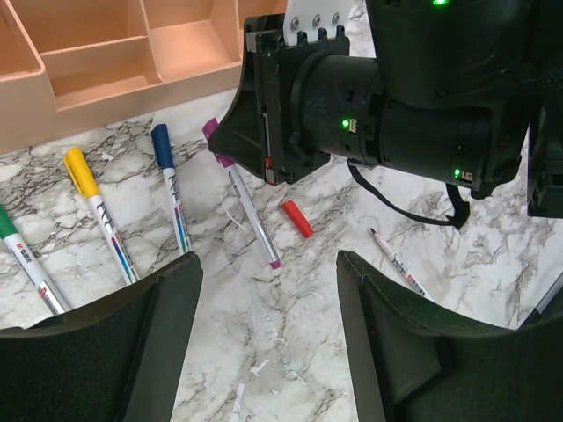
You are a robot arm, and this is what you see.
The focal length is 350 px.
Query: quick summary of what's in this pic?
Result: A black robot gripper with green lights is at a purple-capped marker, with other markers lying around and a peach-coloured compartment tray at the top left.
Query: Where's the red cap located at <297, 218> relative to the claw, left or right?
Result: right
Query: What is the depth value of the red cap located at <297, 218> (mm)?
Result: 341 millimetres
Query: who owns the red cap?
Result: Can't tell who owns it from the photo.
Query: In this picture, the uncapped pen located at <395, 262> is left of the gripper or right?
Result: right
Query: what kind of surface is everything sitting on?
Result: It's a white marble-look surface with grey veins.
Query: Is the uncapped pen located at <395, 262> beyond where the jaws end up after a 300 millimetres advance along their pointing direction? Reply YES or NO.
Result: NO
